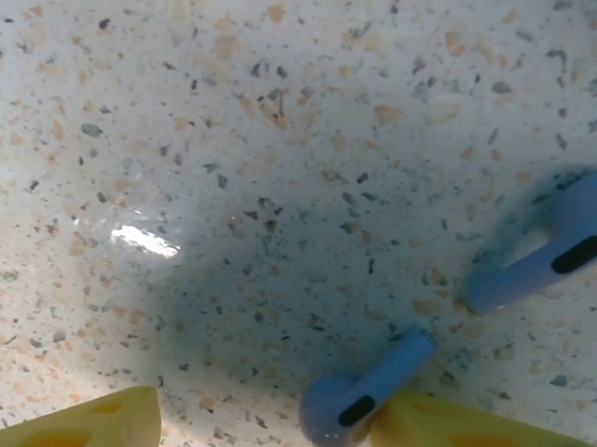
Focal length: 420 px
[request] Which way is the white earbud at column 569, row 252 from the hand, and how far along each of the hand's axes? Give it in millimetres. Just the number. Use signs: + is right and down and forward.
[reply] +46, -44, -11
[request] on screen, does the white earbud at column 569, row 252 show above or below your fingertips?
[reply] above
